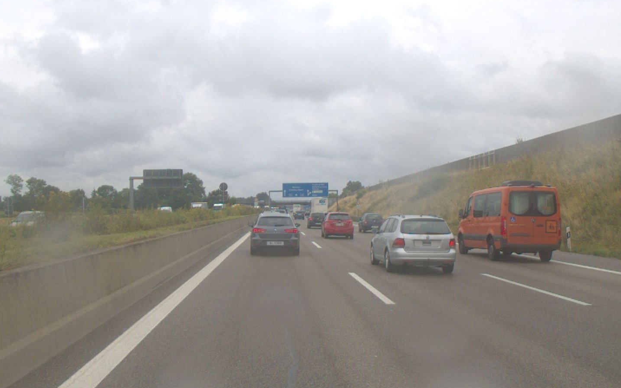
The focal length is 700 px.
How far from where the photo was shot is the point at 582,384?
6.48 m

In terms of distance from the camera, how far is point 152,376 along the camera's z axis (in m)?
6.36

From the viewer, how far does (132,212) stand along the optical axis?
2206 cm

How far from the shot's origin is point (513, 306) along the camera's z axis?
11.6 meters

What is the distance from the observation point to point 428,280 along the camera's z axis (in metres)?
15.9

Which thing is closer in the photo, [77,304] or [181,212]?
[77,304]

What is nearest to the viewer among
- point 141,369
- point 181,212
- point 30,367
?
point 30,367

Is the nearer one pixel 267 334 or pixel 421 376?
pixel 421 376

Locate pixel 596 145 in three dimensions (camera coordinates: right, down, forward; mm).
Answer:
(21568, -3474, 53643)

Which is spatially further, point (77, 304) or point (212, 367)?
point (77, 304)

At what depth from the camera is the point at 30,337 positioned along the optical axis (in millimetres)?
6549

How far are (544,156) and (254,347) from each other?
190 ft

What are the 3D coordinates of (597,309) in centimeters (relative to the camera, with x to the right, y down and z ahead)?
(464, 178, 1145)

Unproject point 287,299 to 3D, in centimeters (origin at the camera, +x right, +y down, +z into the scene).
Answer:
(-41, 174, 1209)

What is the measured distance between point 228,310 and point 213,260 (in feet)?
34.9

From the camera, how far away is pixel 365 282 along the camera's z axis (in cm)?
1528

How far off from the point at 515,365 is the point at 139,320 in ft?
16.5

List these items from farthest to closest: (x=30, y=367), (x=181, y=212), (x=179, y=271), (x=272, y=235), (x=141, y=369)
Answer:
1. (x=181, y=212)
2. (x=272, y=235)
3. (x=179, y=271)
4. (x=141, y=369)
5. (x=30, y=367)

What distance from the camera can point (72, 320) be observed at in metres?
7.82

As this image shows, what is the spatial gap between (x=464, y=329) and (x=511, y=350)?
154 cm

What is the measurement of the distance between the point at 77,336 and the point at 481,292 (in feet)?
27.8

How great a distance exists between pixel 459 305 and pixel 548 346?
3.58m

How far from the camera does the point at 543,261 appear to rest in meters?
23.2
